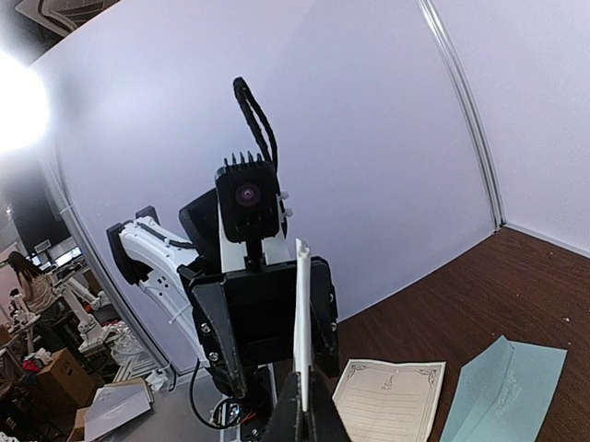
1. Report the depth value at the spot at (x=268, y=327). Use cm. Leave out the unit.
21.1
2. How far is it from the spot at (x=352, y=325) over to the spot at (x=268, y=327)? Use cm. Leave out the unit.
52.0
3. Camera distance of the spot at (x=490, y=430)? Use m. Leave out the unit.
0.300
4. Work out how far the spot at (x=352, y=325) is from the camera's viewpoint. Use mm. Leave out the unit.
682
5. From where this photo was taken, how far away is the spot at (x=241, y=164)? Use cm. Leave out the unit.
18.5
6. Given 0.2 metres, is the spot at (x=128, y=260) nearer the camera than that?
no
